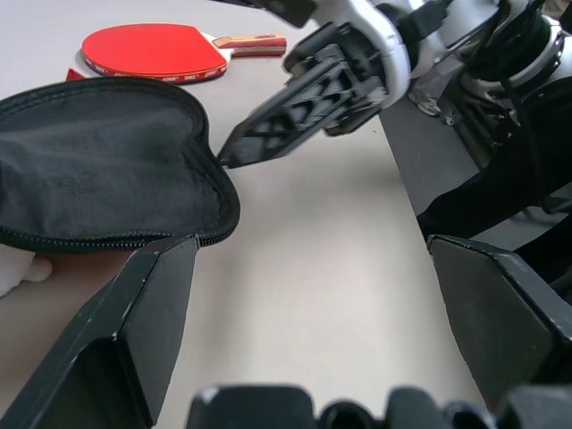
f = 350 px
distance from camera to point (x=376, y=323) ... 0.214 m
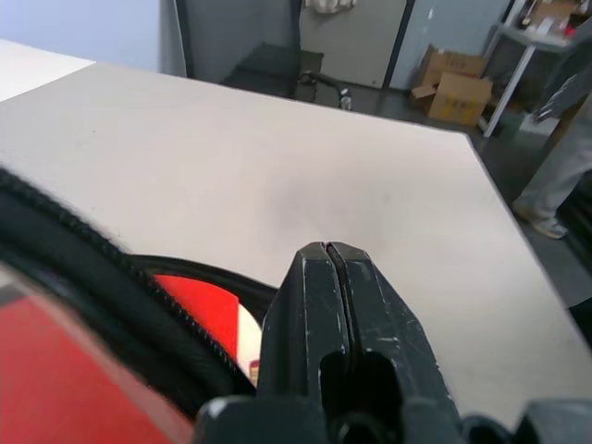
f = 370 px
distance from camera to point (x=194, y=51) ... 1.096 m
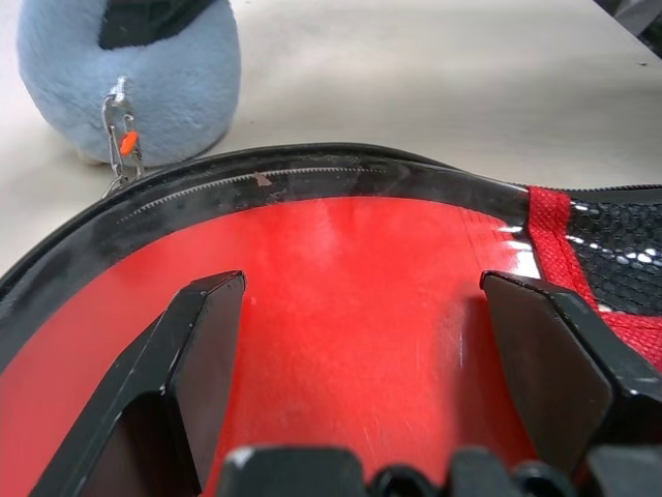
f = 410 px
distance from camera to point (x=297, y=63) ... 0.231 m
